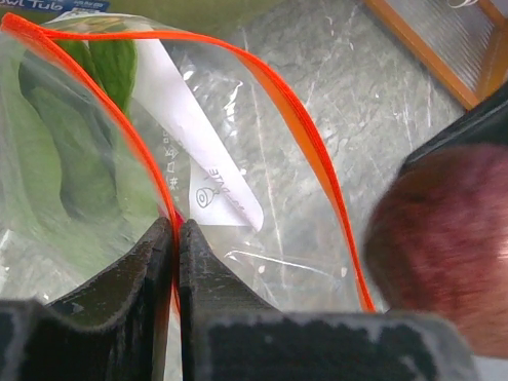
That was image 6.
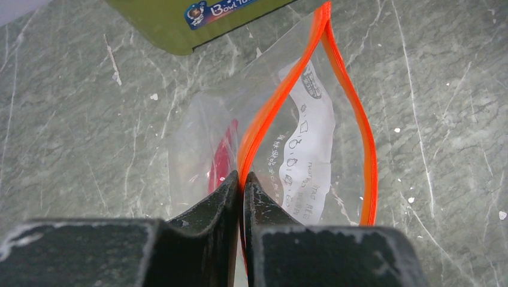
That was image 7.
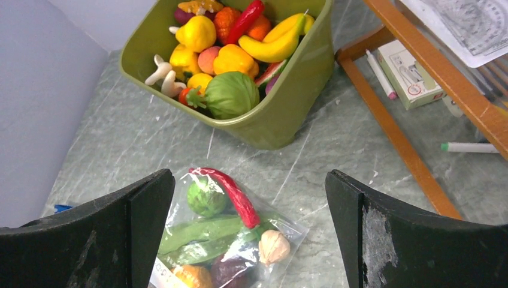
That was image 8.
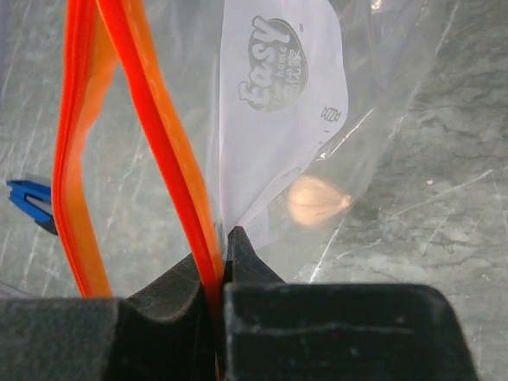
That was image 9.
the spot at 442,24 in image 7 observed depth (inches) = 14.8
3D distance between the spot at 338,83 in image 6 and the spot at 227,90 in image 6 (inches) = 6.1
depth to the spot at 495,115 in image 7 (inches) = 13.5
